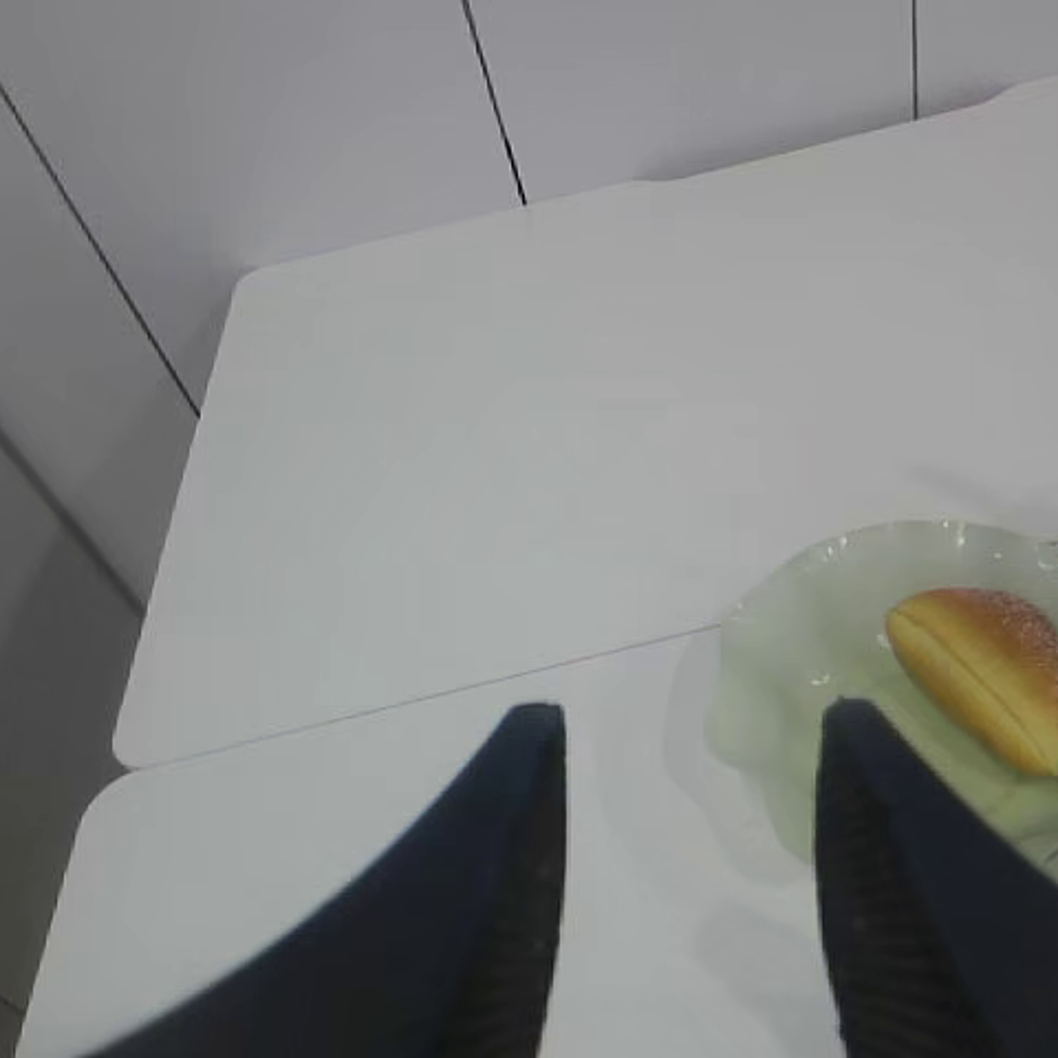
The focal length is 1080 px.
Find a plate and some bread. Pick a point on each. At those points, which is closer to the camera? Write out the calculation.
Plate: pixel (803, 640), depth ≈ 58.3 cm
Bread: pixel (984, 651), depth ≈ 51.6 cm
Comparison: 51.6 < 58.3
Answer: bread
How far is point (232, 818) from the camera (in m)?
0.60
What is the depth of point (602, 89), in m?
1.01
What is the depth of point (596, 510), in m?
0.73
